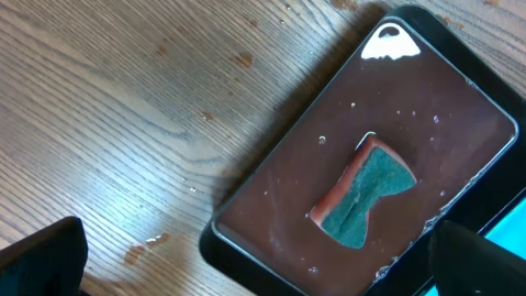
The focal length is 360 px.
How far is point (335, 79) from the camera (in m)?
0.309
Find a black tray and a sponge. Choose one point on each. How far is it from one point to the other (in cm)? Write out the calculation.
Black tray: pixel (525, 161), depth ≈ 30.4 cm
Sponge: pixel (376, 177), depth ≈ 30.5 cm
Difference in the image plane ≈ 13.0 cm
Depth difference = 30.5 - 30.4 = 0.1 cm
Distance = sqrt(difference in the image plane^2 + depth difference^2) = sqrt(13.0^2 + 0.1^2) = 13.0 cm
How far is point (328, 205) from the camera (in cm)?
32.2
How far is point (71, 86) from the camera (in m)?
0.311
